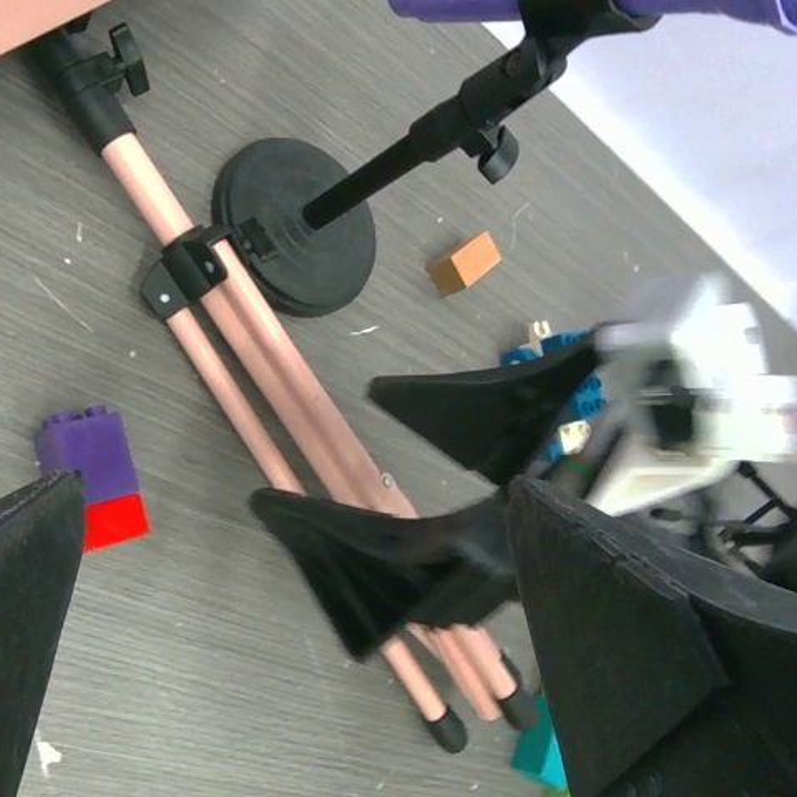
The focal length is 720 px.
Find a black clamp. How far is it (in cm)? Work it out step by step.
Pixel: (186, 273)
Edge pixels: (170, 242), (206, 293)
Apparent size = sqrt((206 - 170)**2 + (293 - 242)**2) = 62 px
True size ~ 3.1 cm
Distance = focal length * true size / apparent size = 720 * 3.1 / 62 = 36.0 cm
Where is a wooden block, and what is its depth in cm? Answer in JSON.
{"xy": [460, 269], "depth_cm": 49.1}
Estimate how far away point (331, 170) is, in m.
0.45
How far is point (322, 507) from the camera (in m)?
0.27
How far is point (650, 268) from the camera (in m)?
0.69
